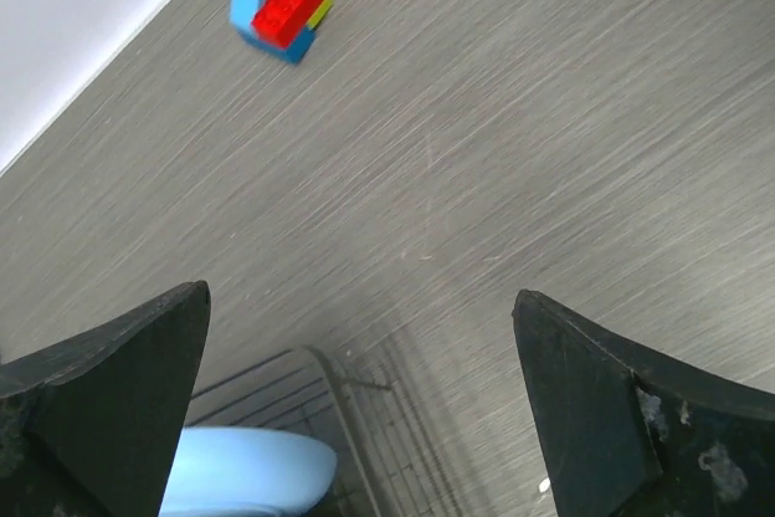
Estimate how far from the lens the blue plate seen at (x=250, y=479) is. Answer in m.

0.289 m

For alignment with the blue plate, what lateral step should the arm take in m?

0.061 m to the left

